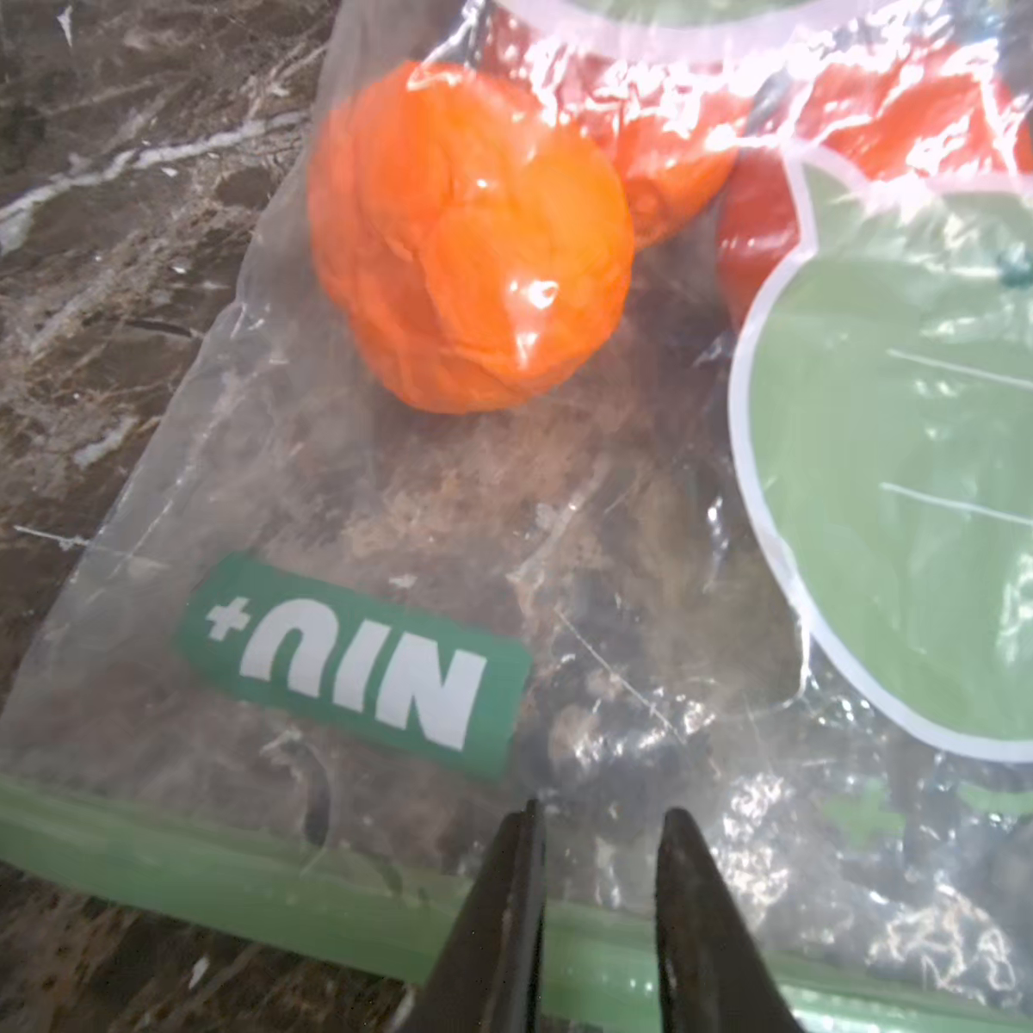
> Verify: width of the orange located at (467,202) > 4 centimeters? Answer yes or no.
Yes.
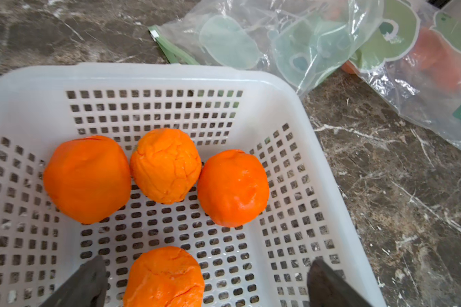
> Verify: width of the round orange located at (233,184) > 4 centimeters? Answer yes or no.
Yes.
